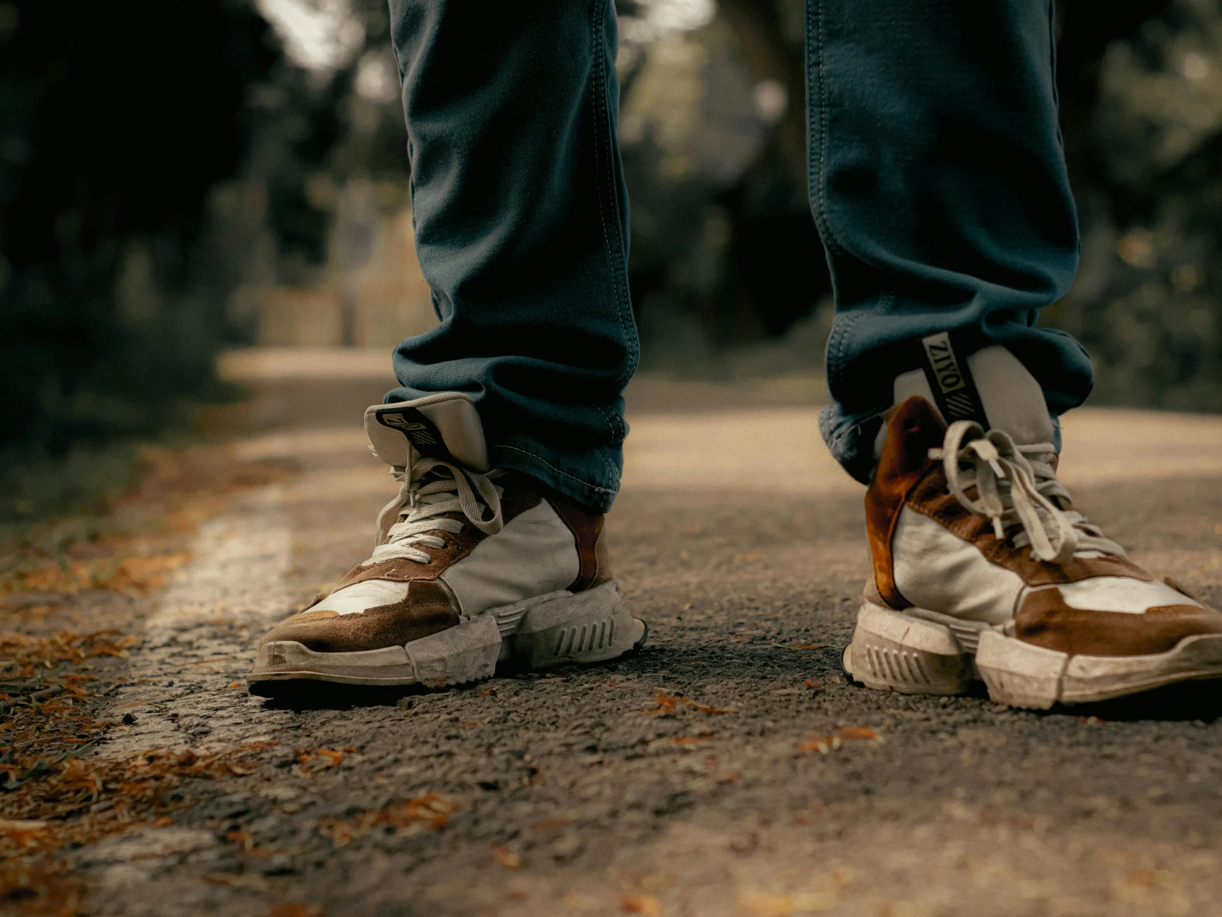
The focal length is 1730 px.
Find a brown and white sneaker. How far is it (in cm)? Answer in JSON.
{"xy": [1008, 559], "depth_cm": 111.0}
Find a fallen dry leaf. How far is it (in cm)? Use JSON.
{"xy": [393, 819], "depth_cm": 94.1}
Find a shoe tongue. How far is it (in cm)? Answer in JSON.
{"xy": [981, 390], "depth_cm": 113.6}
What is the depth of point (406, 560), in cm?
122.3
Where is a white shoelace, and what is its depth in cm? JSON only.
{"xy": [1018, 493], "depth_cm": 111.8}
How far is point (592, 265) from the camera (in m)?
1.28
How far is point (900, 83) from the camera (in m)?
1.16
